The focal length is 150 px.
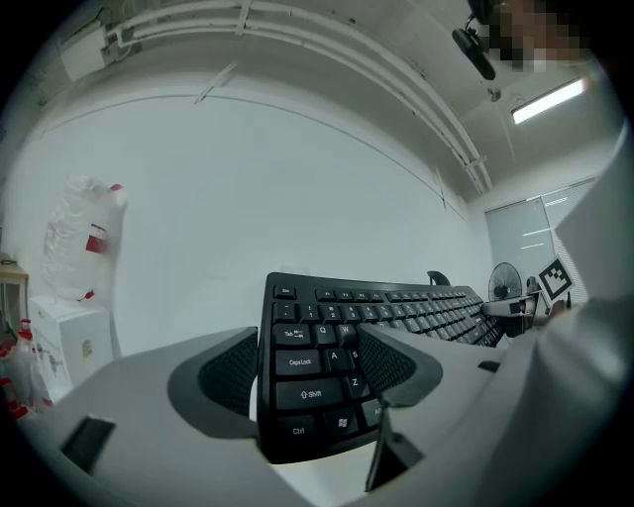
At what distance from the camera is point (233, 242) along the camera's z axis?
568 millimetres

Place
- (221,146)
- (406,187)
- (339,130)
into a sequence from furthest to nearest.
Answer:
(406,187) > (339,130) > (221,146)

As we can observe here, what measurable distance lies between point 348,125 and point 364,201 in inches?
29.36

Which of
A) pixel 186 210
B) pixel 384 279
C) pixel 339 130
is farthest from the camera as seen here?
pixel 339 130

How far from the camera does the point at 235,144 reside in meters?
0.62

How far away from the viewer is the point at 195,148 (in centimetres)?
53.9

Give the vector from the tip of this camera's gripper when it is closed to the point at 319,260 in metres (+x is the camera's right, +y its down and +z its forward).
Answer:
(0.005, -0.014, 0.594)

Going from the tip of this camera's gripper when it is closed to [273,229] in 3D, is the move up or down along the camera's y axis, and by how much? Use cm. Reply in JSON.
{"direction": "up", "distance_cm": 15.7}

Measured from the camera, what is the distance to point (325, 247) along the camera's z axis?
72.7 cm

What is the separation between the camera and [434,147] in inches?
68.98

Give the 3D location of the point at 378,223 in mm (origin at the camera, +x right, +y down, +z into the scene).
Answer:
(396, -187, 904)

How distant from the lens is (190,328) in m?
0.45

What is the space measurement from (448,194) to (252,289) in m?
2.63

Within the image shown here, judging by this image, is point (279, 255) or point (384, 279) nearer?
point (279, 255)

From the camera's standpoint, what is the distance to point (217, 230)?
0.55 meters

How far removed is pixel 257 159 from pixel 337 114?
35.92 inches

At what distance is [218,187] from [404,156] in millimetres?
1722

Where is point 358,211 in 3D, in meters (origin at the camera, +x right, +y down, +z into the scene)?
(0.244, -0.244, 0.850)

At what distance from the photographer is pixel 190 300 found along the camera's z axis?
0.47 metres

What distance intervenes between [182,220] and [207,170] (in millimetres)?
261

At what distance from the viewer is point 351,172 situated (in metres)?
0.89

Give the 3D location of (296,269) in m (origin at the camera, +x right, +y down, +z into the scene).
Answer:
(-0.071, 0.061, 0.518)

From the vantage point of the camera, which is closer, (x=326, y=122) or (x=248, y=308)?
(x=248, y=308)

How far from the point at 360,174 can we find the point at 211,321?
114.6 centimetres

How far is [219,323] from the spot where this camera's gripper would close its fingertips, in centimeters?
59.3

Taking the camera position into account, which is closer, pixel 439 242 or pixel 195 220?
pixel 195 220

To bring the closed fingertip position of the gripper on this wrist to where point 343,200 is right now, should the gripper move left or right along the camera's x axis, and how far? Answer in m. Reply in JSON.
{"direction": "right", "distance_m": 0.143}
